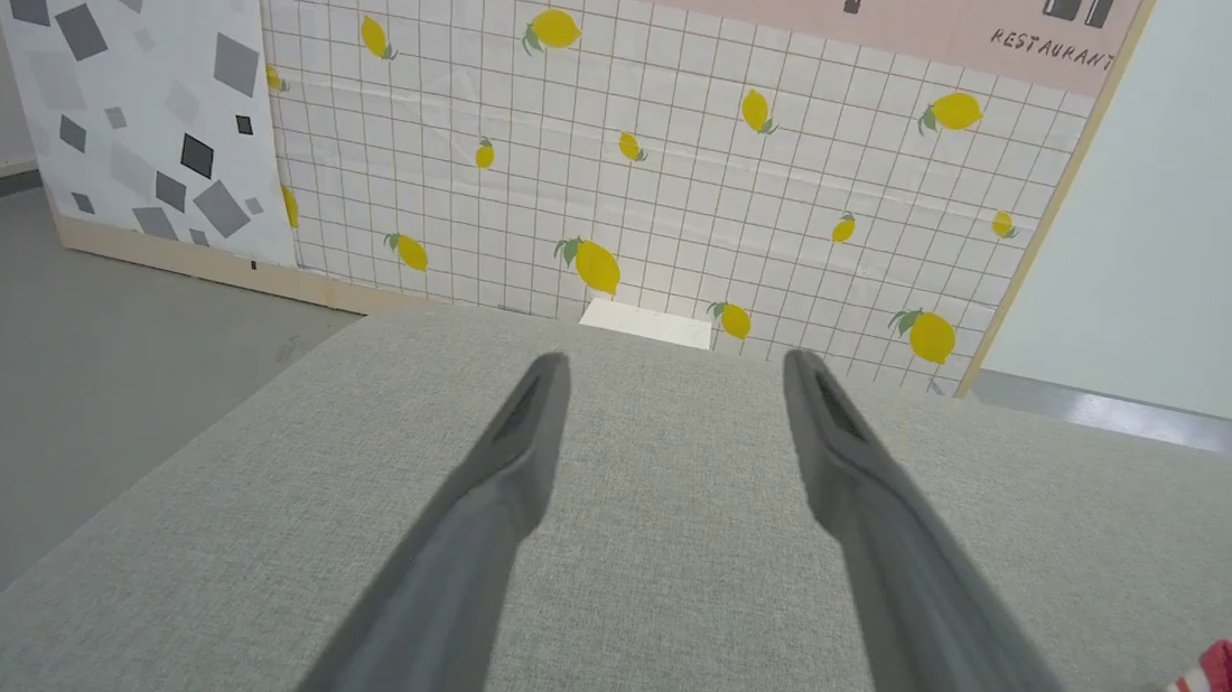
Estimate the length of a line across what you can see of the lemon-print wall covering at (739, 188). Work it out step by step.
Real size ~ 125.8 cm
Edges: (271, 96), (1026, 245)
Size in the image = sqrt((1026 - 271)**2 + (245 - 96)**2) = 770 px
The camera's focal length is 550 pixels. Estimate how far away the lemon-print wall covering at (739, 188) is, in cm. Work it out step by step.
Distance from the camera = focal length * real size / size in the image = 550 * 125.8 / 770 = 89.9 cm
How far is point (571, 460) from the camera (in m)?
0.314
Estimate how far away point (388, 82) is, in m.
0.866
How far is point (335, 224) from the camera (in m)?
0.999
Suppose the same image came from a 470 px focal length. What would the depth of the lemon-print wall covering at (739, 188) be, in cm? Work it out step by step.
Distance from the camera = focal length * real size / size in the image = 470 * 125.8 / 770 = 76.8 cm
